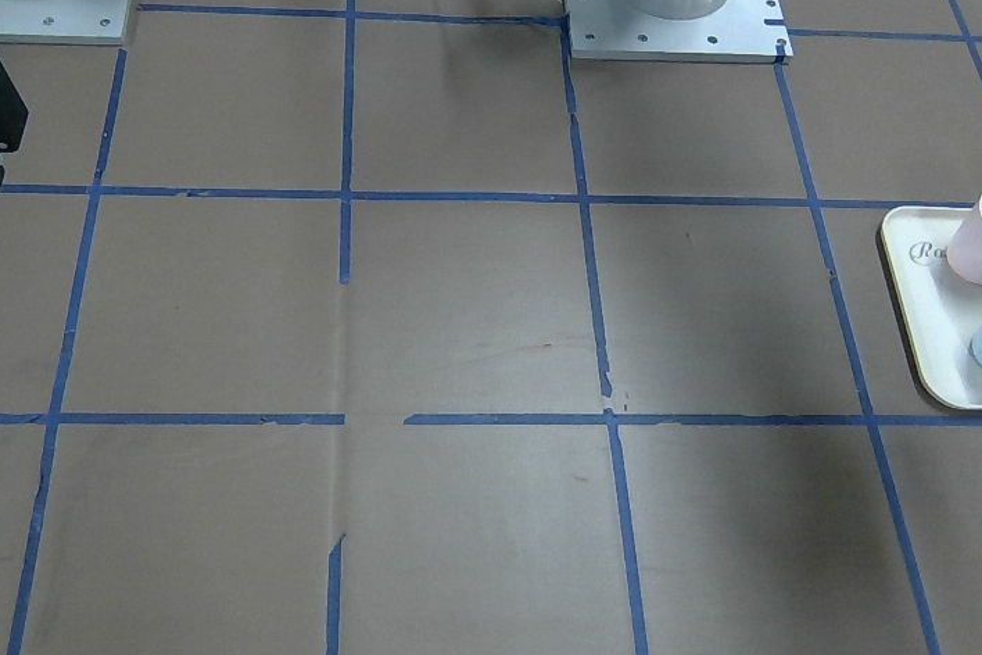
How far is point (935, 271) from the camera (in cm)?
95.1
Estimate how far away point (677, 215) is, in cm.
97.5
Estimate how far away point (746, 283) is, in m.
0.947
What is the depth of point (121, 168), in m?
0.980
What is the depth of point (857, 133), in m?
1.039
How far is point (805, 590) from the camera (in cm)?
79.7
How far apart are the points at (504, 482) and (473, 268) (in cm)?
21.3
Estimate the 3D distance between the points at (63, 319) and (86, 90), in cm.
27.3
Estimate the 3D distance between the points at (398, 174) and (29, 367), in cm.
39.6
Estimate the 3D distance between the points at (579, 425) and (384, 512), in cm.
19.1
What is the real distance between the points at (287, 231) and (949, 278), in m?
0.651
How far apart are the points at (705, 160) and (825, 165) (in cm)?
13.0
